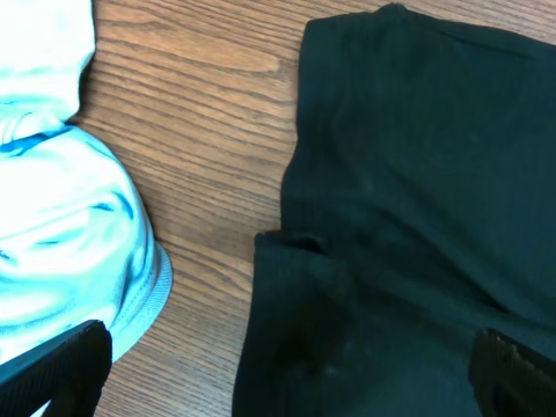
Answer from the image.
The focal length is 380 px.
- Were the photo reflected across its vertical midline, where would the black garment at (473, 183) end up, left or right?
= left
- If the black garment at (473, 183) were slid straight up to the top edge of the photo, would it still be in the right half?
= yes
